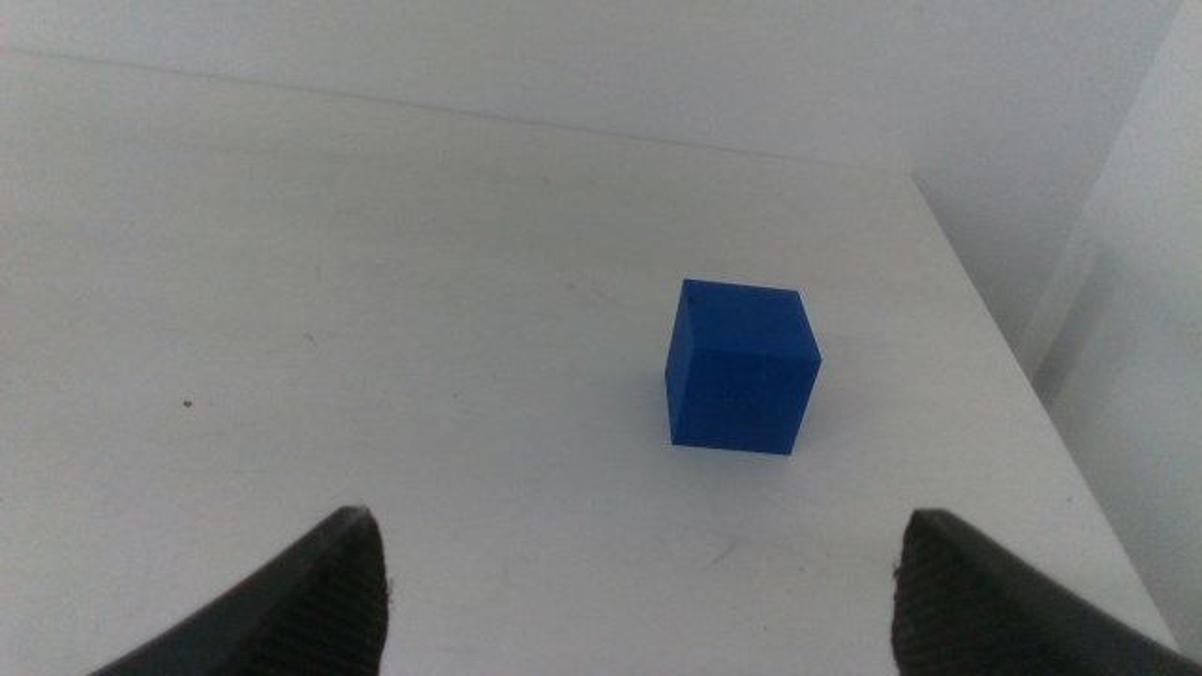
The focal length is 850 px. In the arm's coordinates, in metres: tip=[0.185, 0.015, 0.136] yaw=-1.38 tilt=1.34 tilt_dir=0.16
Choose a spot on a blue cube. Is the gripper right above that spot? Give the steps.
Blue cube: at (742, 365)
Going straight down, the gripper lands: below the picture
Gap right in the picture ≈ 0.060 m
Gap up in the picture ≈ 0.189 m
Picture right, in the arm's axes = (cos(yaw), sin(yaw)) = (cos(-1.38), sin(-1.38)) = (0.190, -0.982)
Picture up, in the arm's axes = (-sin(yaw), cos(yaw)) = (0.982, 0.190)
Move = gap right * picture right + gap up * picture up = 0.060 * (0.190, -0.982) + 0.189 * (0.982, 0.190) = (0.197, -0.023) m
Target = tip + move = (0.185, 0.015) + (0.197, -0.023) = (0.382, -0.008) m
Distance to move = sqrt(0.197^2 + (-0.023)^2) = 0.198 m
Lined up (within 0.02 m)? 0.198 >= 0.02, so no
